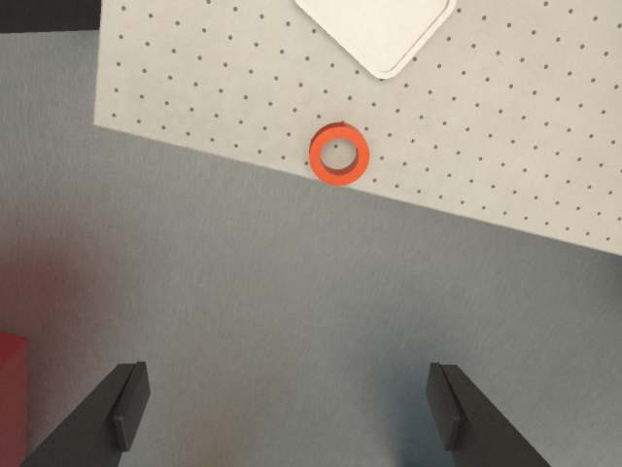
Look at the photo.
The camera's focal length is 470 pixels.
Operator: Please tell me the depth of point (x=359, y=165) as seen from the camera. Use a full sentence.
Robot: The depth of point (x=359, y=165) is 0.392 m.
Operator: Camera distance of point (x=16, y=113)? Use a full sentence.
Robot: Relative to the camera, point (x=16, y=113) sits at a depth of 1.149 m.
Operator: Guess how far point (x=70, y=180) is from the lens. Use a full sentence.
Robot: Point (x=70, y=180) sits 1.222 m from the camera.
Operator: Estimate the depth separation of point (x=225, y=344) relative to point (x=362, y=83). Use a full sentence.
Robot: In this image, point (x=225, y=344) is behind point (x=362, y=83) by roughly 1.060 m.
Operator: Estimate the camera's range to point (x=129, y=338). Use a full sentence.
Robot: Point (x=129, y=338) appears at a camera distance of 1.429 m.
